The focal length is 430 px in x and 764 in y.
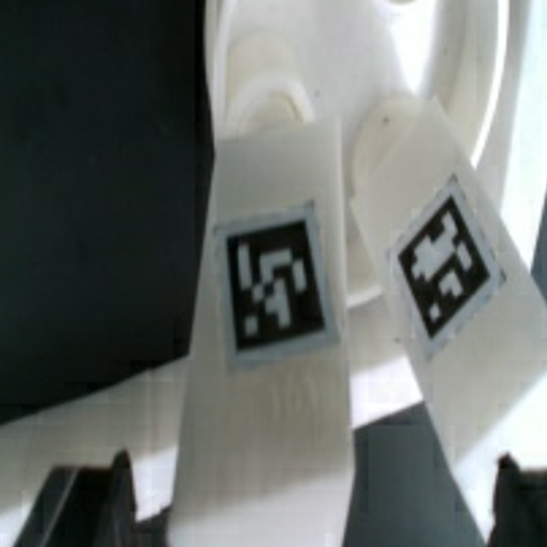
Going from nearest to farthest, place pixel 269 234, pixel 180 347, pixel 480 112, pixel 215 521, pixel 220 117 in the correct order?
pixel 215 521
pixel 269 234
pixel 220 117
pixel 480 112
pixel 180 347

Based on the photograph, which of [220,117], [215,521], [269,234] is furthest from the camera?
[220,117]

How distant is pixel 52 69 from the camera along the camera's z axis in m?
0.151

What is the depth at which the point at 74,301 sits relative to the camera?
0.185m

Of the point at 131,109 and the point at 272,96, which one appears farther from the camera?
the point at 131,109

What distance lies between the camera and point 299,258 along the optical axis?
0.339 ft

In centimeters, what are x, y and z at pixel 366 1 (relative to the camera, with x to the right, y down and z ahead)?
(3.4, -5.6, 15.5)

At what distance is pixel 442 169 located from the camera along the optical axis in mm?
141

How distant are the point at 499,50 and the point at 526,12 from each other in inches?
0.40

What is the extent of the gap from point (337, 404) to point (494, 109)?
0.108 metres

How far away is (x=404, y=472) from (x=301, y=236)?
19.8 cm

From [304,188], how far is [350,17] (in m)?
0.062

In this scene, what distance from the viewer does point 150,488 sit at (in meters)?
0.188

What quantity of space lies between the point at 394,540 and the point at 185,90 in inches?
9.00

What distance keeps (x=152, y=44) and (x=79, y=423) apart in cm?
10.4

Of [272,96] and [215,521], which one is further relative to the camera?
[272,96]

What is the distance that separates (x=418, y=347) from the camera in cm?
13.3

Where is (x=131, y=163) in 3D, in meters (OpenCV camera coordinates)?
(-0.055, -0.024, 0.168)

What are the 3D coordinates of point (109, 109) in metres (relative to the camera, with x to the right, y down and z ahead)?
(-0.060, -0.034, 0.160)

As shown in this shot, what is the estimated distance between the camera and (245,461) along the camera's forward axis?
0.084 m

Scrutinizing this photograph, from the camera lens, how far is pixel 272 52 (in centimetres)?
15.0

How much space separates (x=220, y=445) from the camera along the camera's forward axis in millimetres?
86

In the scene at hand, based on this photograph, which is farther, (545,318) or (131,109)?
(131,109)
